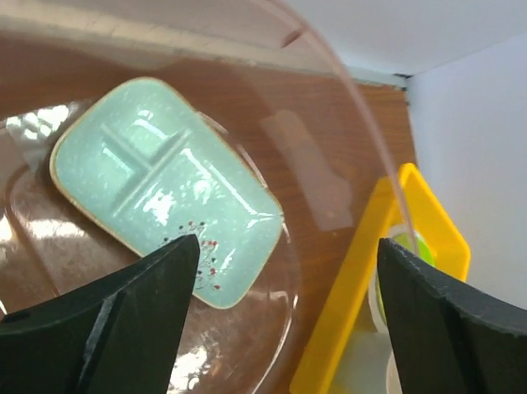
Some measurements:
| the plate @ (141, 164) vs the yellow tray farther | the yellow tray |
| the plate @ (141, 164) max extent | 217 millimeters |
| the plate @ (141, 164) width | 133 millimeters |
